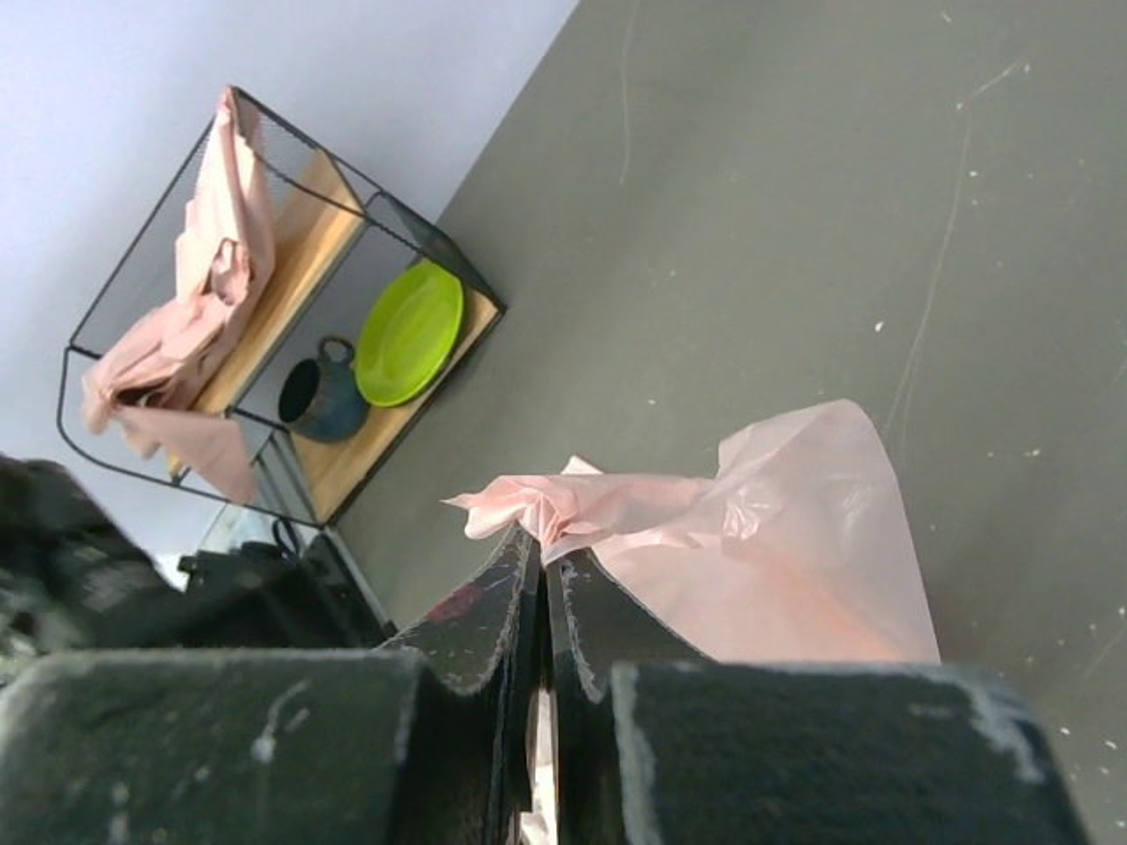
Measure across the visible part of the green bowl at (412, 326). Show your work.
Real size ≈ 14.4 cm
Edges: (375, 403), (442, 269)
Apparent size = √((442 − 375)² + (403 − 269)²) = 150 px
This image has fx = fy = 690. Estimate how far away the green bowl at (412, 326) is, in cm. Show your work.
Depth = focal length × real size ÷ apparent size = 690 × 14.4 ÷ 150 = 66.2 cm
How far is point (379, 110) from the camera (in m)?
0.739
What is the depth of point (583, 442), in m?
0.531
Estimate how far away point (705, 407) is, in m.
0.475
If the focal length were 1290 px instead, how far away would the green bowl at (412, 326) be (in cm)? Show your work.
Depth = focal length × real size ÷ apparent size = 1290 × 14.4 ÷ 150 = 123.8 cm
